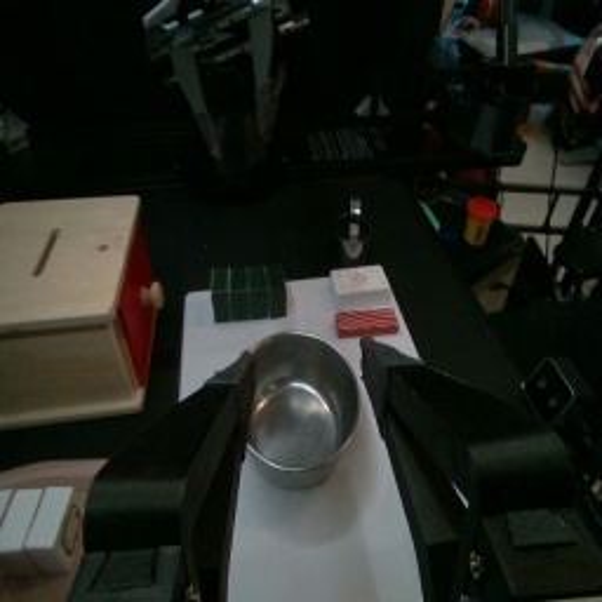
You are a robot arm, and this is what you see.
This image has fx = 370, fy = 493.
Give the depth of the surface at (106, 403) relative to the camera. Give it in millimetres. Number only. 335
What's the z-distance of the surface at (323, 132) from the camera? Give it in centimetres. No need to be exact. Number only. 69
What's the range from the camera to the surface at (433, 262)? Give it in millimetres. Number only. 484
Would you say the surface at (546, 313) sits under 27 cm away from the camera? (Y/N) N
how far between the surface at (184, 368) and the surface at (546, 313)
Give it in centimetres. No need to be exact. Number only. 60
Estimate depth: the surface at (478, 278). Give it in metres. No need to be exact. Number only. 0.74
